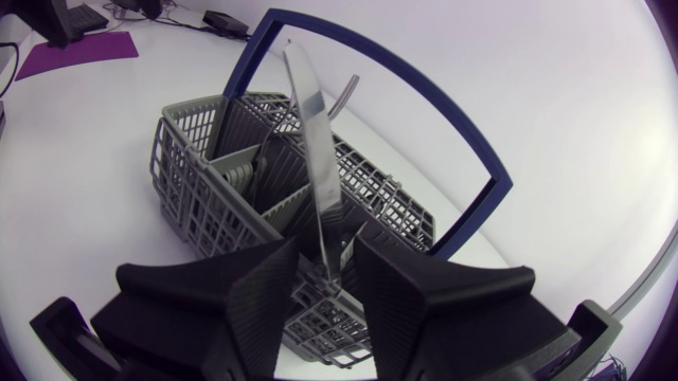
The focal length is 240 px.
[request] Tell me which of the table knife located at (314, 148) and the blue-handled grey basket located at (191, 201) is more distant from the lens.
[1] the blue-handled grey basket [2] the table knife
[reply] [1]
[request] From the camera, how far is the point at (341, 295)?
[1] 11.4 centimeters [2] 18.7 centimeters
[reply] [1]
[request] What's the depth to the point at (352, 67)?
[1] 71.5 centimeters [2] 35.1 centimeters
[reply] [1]
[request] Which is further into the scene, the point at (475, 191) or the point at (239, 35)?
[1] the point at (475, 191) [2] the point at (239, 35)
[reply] [2]
